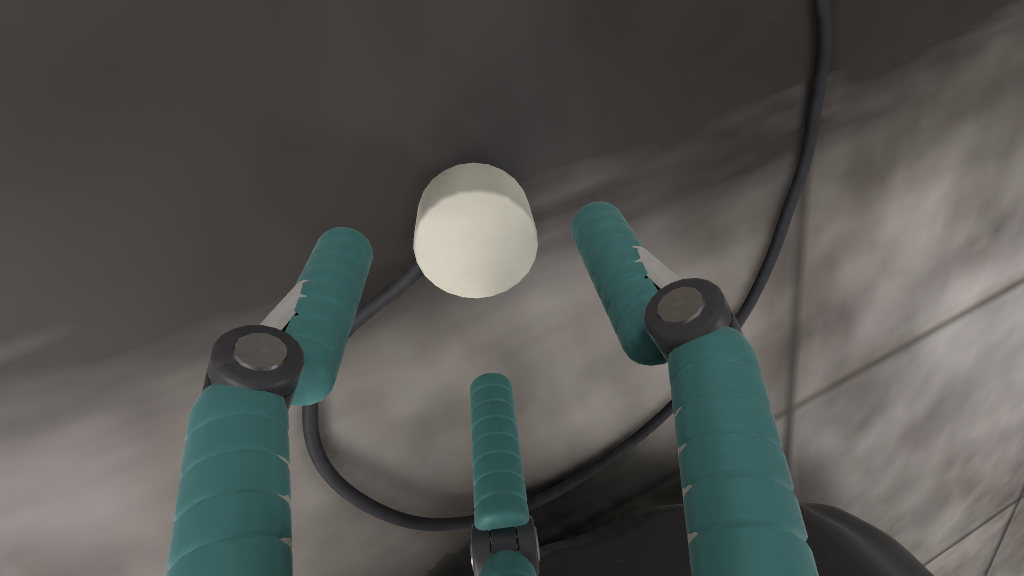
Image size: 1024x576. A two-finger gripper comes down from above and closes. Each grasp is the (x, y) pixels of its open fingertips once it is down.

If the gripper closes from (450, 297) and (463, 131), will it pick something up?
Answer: Yes

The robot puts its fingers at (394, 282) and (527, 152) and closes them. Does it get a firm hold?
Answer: Yes

